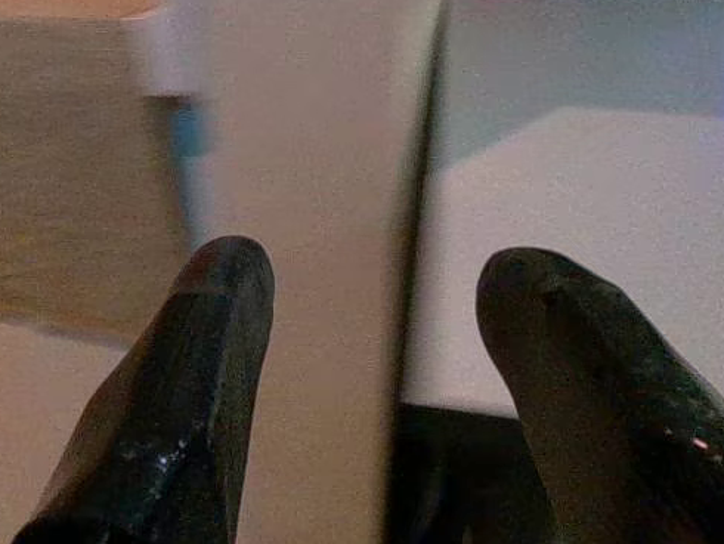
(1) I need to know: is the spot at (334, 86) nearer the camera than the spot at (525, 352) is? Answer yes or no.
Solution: No
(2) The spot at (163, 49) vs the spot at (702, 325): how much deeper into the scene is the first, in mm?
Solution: 57
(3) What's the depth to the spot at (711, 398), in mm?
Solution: 65
